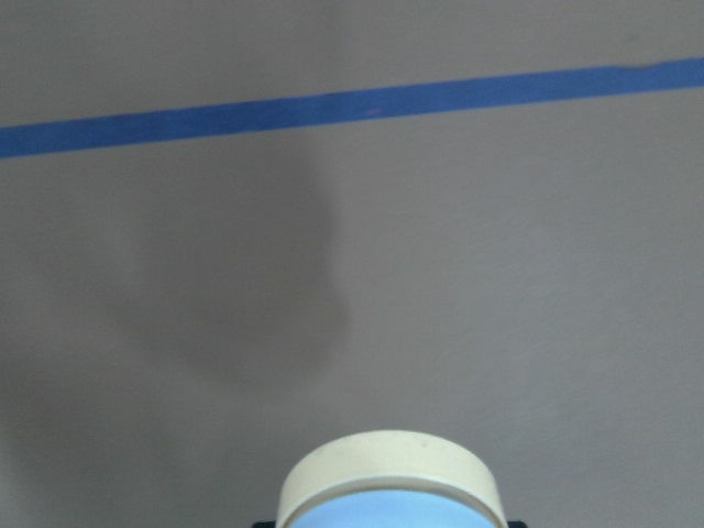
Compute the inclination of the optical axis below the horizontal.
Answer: approximately 72 deg
